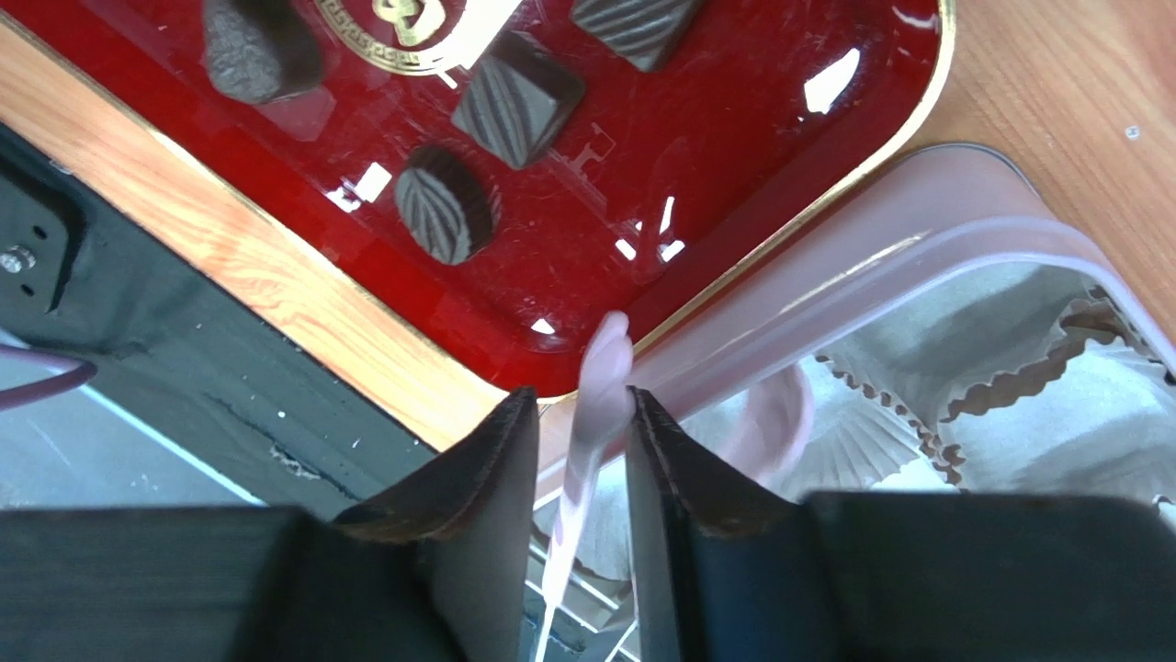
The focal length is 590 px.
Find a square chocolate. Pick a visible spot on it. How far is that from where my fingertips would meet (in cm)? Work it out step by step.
Where the fingertips would meet: pixel (578, 397), depth ≈ 14.9 cm
Square chocolate: pixel (525, 93), depth ≈ 14.8 cm
Forward = object depth - fingertip depth = 14.8 - 14.9 = -0.1 cm
Right of the fingertips ≈ -1.3 cm
Down from the fingertips ≈ -7.6 cm
Distance = √(forward² + right² + down²) = √((-0.1)² + (-1.3)² + (-7.6)²) = 7.7 cm
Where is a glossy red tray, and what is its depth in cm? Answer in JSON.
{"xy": [704, 150], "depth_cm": 16.1}
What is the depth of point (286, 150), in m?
0.192
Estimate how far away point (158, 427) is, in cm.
30.2
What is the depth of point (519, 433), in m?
0.109
